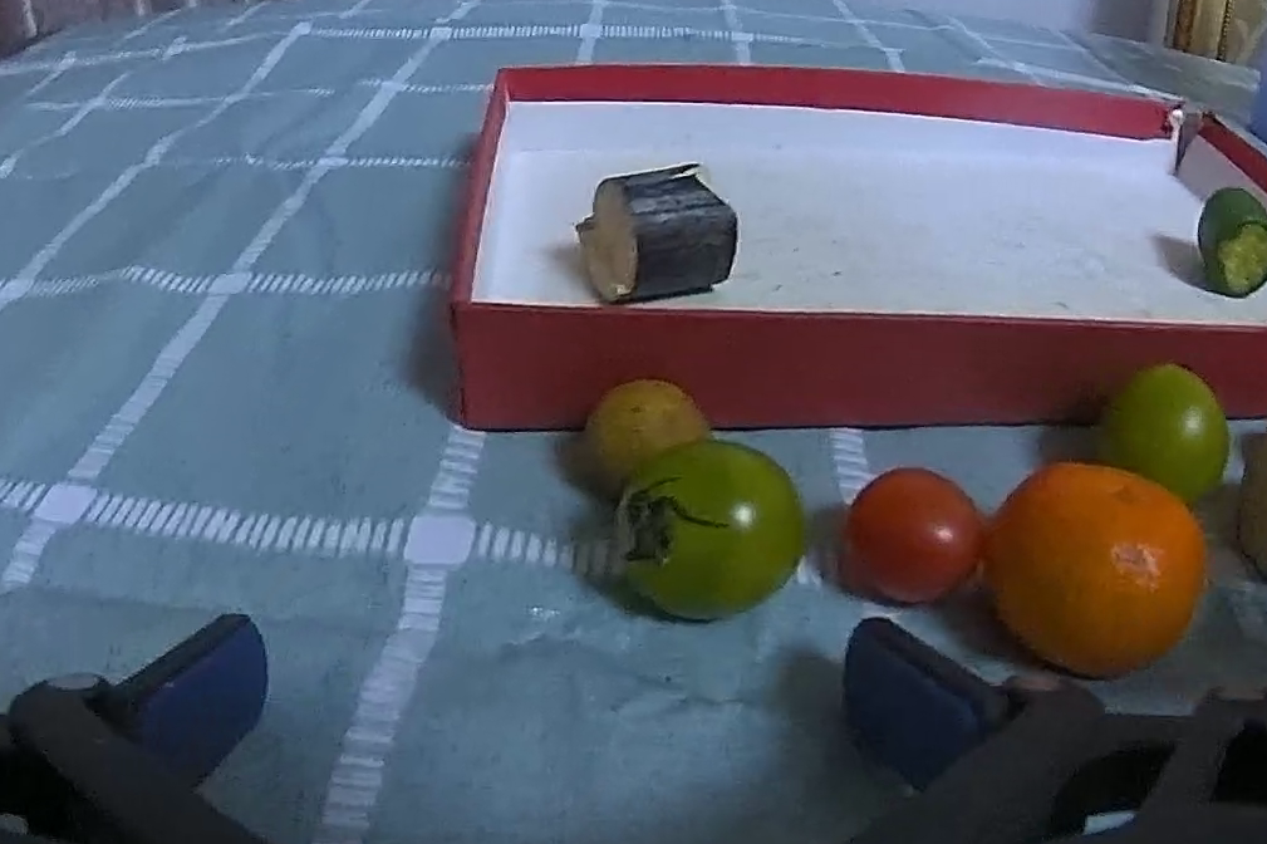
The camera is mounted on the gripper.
Query: will need to grip the green tomato @ (711,519), how wide is it
Measure in metres. Tell me briefly.
Result: 0.033 meters wide.
Query: how far away is the red box @ (1005,258) from the camera in this shot
Measure in metres. Tell me briefly.
Result: It's roughly 0.287 meters from the lens.
Query: Where along the depth axis is the green tomato @ (711,519), counting from the camera (metres)? Tell me briefly.
Result: That's 0.156 meters.
